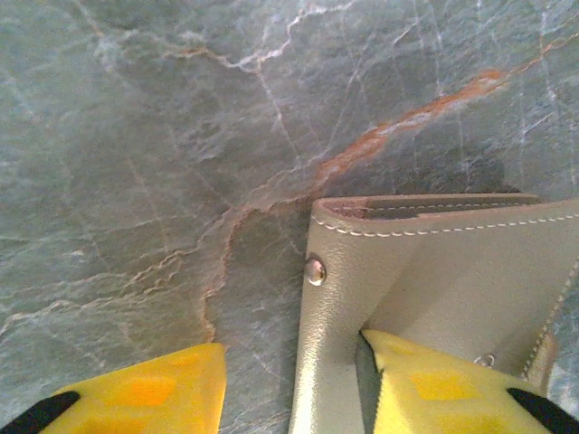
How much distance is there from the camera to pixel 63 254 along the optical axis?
76 mm

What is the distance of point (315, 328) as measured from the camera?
3.55 inches

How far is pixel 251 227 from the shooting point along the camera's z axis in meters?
0.086

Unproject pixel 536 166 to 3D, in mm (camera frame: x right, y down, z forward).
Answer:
(74, -15, 104)

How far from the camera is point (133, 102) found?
0.219 ft

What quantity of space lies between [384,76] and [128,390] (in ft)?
0.279

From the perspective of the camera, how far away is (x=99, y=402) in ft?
0.205

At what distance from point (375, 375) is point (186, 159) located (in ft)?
0.195

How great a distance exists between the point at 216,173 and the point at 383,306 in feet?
0.168

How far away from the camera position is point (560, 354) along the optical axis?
159 millimetres

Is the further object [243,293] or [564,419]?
[243,293]

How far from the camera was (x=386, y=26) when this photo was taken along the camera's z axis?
0.074 m

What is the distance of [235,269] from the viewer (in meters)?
0.090

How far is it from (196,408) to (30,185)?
54 millimetres

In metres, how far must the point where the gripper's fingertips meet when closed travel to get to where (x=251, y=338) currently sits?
0.014

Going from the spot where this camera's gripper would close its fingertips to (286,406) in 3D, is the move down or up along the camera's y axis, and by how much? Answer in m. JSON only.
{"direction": "down", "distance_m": 0.029}

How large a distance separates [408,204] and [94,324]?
0.274 ft

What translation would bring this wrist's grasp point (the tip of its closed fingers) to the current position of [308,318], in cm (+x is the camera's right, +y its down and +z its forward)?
(0.5, -0.9, -0.3)

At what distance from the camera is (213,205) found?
0.264 feet

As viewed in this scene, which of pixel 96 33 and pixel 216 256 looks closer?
pixel 96 33

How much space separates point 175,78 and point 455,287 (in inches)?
3.21

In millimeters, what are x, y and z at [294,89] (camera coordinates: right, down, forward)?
(2, -27, 74)

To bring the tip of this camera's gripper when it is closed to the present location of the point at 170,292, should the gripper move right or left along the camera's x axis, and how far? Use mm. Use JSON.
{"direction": "left", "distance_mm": 29}

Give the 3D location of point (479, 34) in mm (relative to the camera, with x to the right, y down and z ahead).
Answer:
(45, -42, 80)

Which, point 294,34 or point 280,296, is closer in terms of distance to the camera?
point 294,34
